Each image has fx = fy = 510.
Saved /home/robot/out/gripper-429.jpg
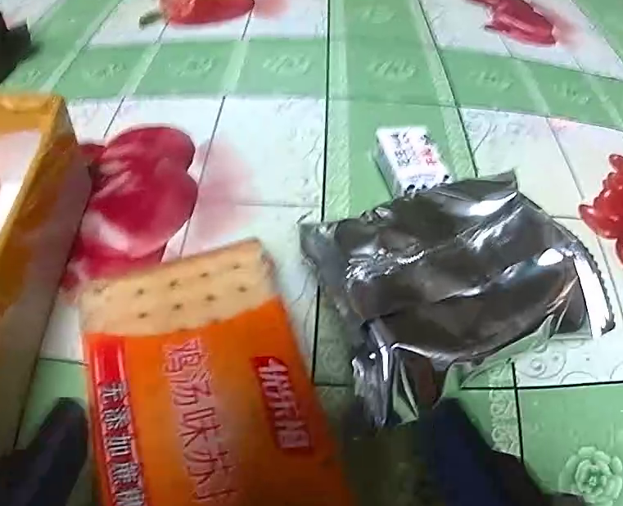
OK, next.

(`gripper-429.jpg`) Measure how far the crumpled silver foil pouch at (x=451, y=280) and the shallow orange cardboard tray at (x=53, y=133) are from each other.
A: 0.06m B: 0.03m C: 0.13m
C
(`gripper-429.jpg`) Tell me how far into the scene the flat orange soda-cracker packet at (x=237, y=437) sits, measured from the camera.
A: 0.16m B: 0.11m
B
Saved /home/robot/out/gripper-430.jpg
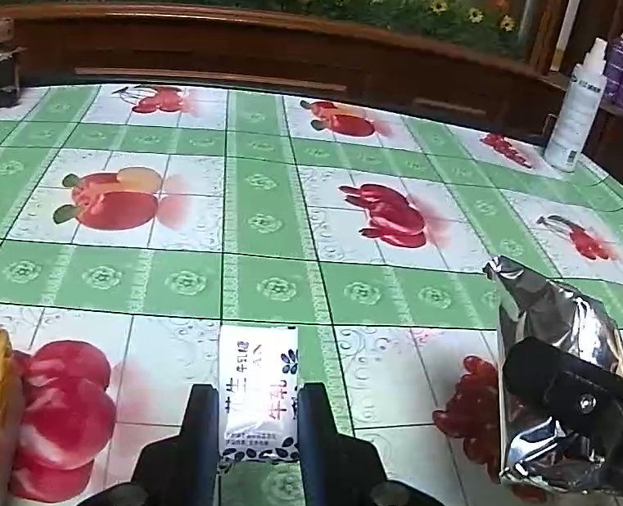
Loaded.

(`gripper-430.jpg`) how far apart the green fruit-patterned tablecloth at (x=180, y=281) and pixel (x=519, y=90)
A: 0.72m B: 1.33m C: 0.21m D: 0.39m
B
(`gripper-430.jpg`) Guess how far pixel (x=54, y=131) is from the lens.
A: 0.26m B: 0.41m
B
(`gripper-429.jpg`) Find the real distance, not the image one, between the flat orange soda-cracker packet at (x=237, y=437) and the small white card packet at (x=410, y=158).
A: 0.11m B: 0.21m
A
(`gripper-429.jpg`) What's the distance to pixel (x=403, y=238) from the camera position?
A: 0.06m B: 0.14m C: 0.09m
B
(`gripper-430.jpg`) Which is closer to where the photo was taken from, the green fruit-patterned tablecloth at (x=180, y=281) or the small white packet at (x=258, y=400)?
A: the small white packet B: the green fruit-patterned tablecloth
A
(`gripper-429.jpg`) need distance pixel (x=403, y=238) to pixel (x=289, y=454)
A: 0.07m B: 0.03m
A
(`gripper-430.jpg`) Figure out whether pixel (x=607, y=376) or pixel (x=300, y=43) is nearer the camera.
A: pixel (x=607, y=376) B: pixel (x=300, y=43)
A
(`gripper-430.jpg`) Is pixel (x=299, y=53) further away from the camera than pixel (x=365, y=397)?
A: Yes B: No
A
